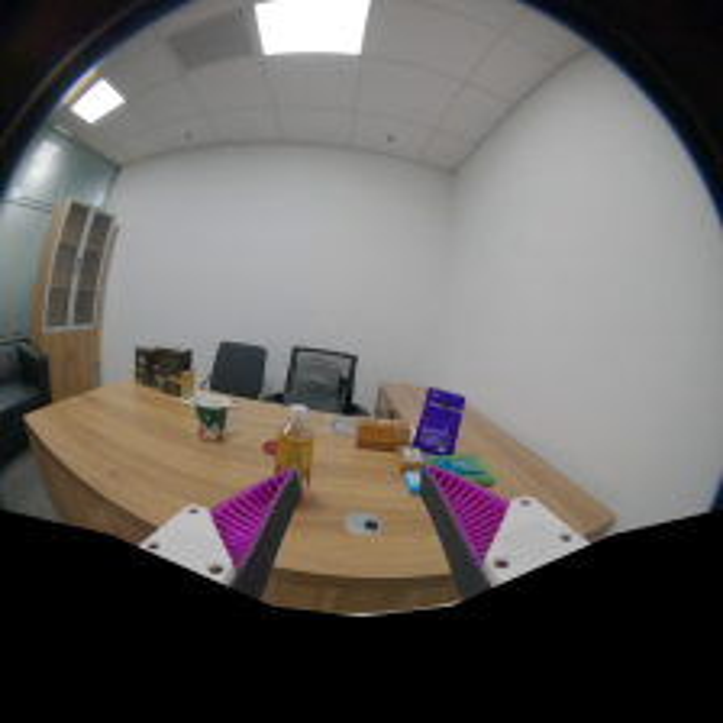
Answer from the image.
Between the spot at <201, 308> and the spot at <314, 208>, how far is it? I need it in cm. Answer in a sentence.
Answer: As the crow flies, the spot at <314, 208> to the spot at <201, 308> is 117 cm.
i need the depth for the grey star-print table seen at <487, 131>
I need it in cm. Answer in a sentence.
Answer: The camera can't see the grey star-print table from here.
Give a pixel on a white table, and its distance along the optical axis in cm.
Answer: I don't see any white table in this image.
What distance is the spot at <456, 388> from the camera at? I need it in cm. Answer in a sentence.
Answer: The spot at <456, 388> sits 168 cm from the camera.
Where in the image can you see a small amber bottle?
Answer: <295, 447>
camera to the long wooden table seen at <146, 453> distance pls
I need it in cm. Answer in a sentence.
Answer: The long wooden table seen at <146, 453> lies at roughly 45 cm from the camera.
